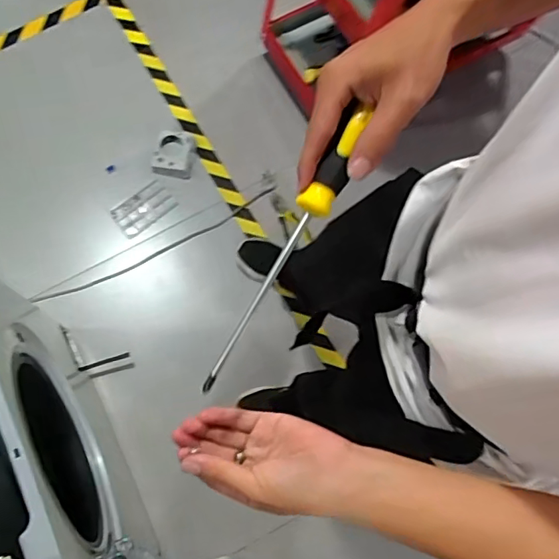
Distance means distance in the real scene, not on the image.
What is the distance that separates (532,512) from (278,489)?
0.507 feet

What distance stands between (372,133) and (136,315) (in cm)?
101.5

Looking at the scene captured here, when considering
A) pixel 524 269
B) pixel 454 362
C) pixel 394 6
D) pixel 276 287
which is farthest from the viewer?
pixel 276 287

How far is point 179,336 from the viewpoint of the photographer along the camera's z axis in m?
1.287

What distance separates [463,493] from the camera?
359 mm

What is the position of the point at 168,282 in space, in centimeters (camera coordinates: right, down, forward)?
(-30.7, 0.6, 129.4)

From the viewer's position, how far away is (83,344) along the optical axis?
3.864 feet

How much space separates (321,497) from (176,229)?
1.050m

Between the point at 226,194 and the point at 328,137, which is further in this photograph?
the point at 226,194

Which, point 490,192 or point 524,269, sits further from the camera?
point 490,192

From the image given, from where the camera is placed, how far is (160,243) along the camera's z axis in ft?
4.278

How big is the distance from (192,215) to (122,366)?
448mm

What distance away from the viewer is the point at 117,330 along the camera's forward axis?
122.2 centimetres

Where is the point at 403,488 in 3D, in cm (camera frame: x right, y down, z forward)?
(7.7, 14.2, 36.2)

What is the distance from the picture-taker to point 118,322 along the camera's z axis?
1.227 m

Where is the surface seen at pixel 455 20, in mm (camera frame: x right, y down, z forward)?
(104, -164, 353)

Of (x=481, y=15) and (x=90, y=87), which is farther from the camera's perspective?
(x=90, y=87)

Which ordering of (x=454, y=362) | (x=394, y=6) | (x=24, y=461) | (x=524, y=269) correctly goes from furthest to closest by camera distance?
1. (x=394, y=6)
2. (x=24, y=461)
3. (x=454, y=362)
4. (x=524, y=269)

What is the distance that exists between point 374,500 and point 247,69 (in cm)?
137.1

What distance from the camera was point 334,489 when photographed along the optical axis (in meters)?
0.363

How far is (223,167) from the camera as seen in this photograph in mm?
1394

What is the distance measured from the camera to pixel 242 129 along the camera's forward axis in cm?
143.8

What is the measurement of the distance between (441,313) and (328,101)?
0.179 metres
